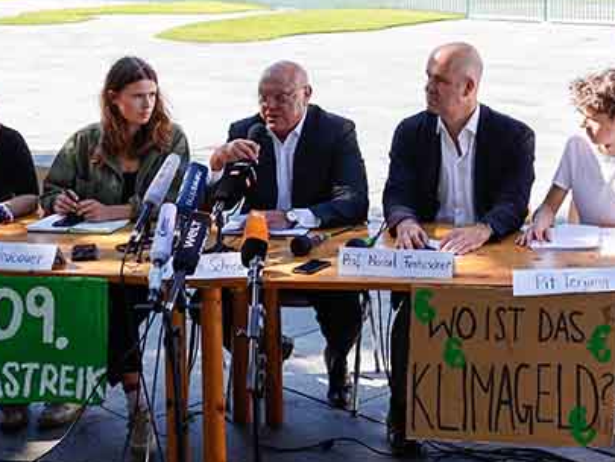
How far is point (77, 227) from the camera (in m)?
4.703
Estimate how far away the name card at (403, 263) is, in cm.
412.1
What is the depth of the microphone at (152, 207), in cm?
405.9
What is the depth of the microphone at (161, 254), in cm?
355.9
